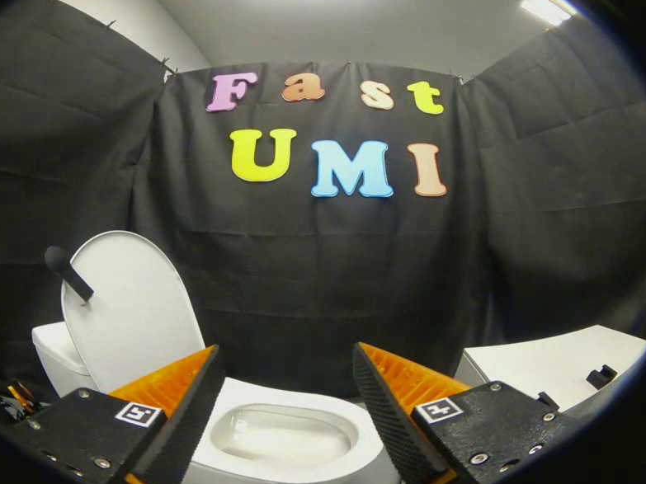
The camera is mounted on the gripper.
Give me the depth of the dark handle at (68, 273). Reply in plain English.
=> I'd estimate 26.4cm.
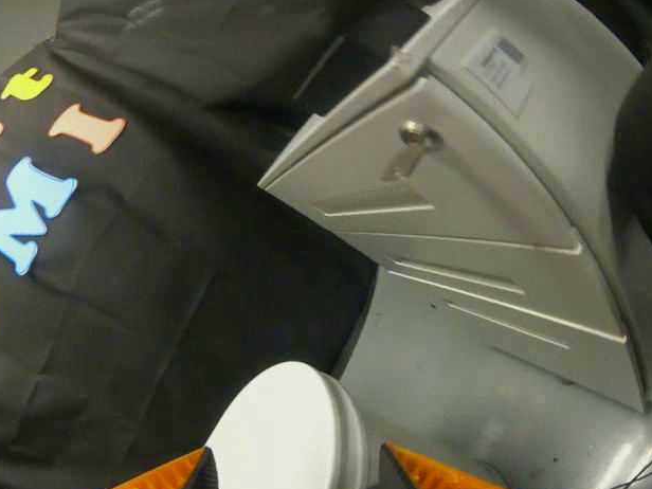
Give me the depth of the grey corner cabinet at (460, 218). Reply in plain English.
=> I'd estimate 22.2cm.
